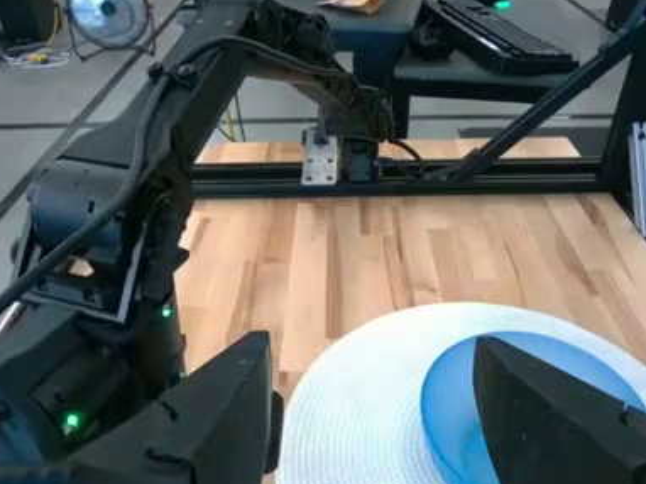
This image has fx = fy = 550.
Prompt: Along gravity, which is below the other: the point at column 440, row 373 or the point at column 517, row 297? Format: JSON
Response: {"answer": "point at column 517, row 297"}

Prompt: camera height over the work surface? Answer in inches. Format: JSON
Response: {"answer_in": 16.9}

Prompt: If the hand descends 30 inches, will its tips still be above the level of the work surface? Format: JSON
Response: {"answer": false}

